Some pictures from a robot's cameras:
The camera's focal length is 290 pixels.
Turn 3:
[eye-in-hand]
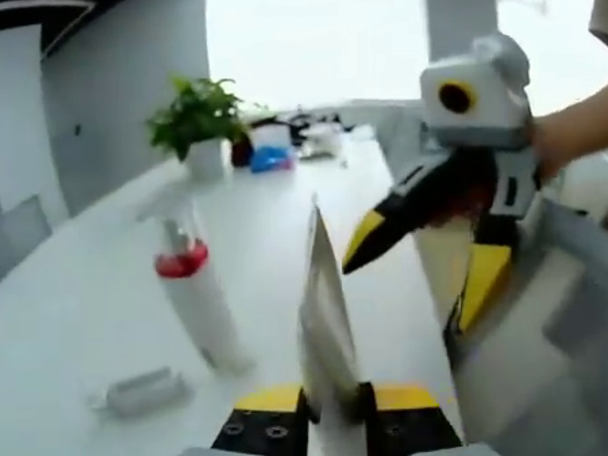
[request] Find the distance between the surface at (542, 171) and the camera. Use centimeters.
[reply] 17.5cm
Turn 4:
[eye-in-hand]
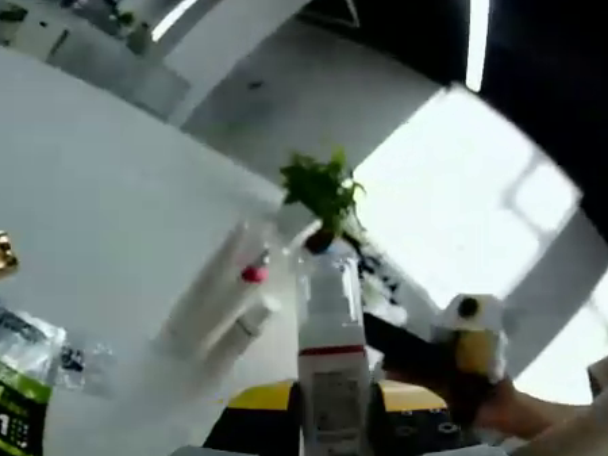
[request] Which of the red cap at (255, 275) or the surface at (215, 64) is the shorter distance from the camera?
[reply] the red cap at (255, 275)
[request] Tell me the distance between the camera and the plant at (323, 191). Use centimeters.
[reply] 106.8cm
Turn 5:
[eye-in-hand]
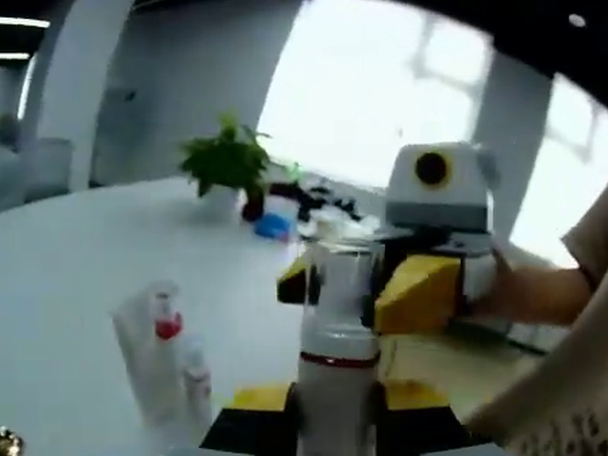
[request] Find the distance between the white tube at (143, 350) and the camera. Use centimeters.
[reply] 23.3cm
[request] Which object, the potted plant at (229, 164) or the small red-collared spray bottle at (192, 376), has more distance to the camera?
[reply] the potted plant
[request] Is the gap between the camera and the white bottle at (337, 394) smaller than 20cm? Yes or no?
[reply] yes
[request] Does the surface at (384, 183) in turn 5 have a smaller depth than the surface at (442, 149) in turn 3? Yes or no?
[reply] no
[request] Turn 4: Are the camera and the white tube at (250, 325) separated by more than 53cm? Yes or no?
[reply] no
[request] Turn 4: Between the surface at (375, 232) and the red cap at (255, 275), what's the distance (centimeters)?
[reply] 220.9cm
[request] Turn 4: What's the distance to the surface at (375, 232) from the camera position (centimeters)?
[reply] 241.8cm
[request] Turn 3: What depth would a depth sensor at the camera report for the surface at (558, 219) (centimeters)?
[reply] 15.6cm
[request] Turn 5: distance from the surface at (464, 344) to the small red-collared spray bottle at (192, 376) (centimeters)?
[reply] 227.3cm
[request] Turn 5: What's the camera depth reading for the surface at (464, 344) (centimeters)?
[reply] 189.7cm
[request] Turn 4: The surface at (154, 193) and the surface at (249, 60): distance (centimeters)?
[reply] 332.4cm
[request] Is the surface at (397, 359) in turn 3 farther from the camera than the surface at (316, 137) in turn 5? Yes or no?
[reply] no
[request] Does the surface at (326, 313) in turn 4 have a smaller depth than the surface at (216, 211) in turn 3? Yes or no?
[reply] yes
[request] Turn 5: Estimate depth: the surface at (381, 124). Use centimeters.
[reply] 216.4cm
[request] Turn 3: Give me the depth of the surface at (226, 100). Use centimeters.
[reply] 86.8cm
